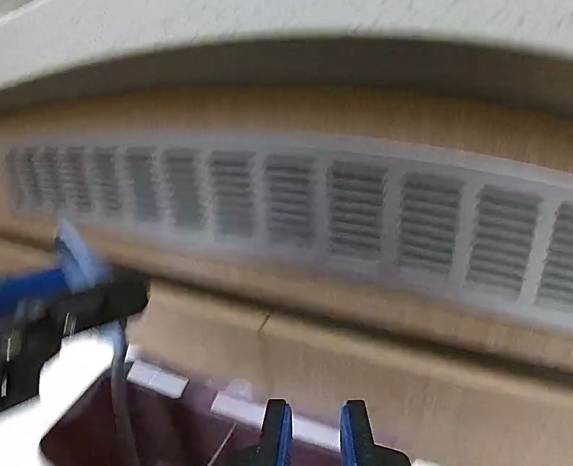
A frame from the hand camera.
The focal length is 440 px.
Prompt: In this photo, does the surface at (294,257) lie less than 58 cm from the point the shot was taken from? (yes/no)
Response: yes

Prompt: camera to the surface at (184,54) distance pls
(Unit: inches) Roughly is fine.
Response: 9 in

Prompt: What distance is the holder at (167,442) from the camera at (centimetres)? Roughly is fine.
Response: 24 cm

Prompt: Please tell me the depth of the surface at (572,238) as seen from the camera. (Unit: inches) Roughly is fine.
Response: 7 in

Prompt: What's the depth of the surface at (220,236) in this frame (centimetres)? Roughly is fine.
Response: 27 cm

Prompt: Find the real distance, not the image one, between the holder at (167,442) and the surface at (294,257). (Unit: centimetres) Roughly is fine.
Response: 13 cm

